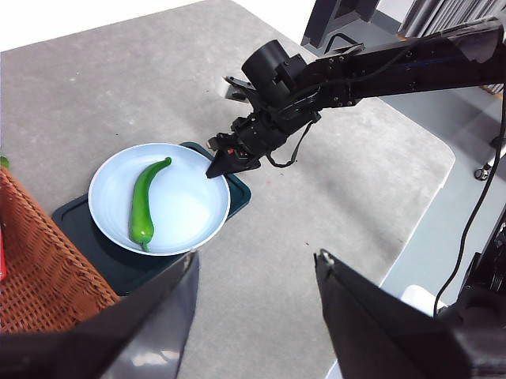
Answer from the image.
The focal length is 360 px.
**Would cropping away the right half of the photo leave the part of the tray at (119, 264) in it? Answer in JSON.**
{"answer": "yes"}

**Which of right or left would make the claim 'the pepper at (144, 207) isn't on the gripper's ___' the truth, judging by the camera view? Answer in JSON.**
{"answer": "right"}

